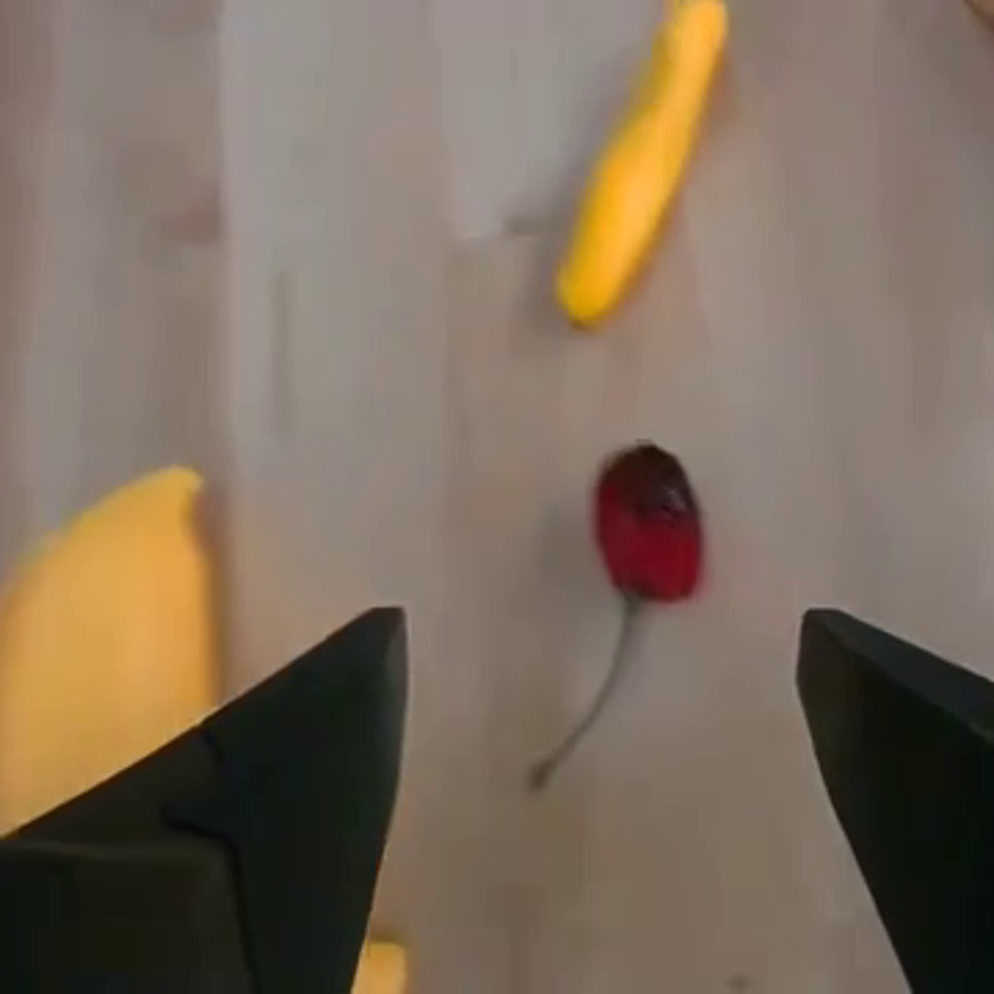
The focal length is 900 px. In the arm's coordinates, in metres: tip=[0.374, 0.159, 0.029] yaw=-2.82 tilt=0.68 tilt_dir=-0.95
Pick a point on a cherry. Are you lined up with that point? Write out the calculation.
Cherry: pixel (647, 525)
Where the gripper would land if lowered straight down: (658, 672)
Error right in the image ≈ 0.001 m
Error up in the image ≈ 0.021 m
Image right, in the arm's axes = (cos(yaw), sin(yaw)) = (cos(-2.82), sin(-2.82)) = (-0.949, -0.316)
Image up, in the arm's axes = (-sin(yaw), cos(yaw)) = (0.316, -0.949)
Move = error right × image right + error up × image up = 0.001 × (-0.949, -0.316) + 0.021 × (0.316, -0.949) = (0.006, -0.020) m
New position = tip + move = (0.374, 0.159) + (0.006, -0.020) = (0.380, 0.139) m
Length of the move = √(0.006² + (-0.020)²) = 0.021 m
Lined up (within 0.02 m)? 0.021 ≥ 0.02, so no
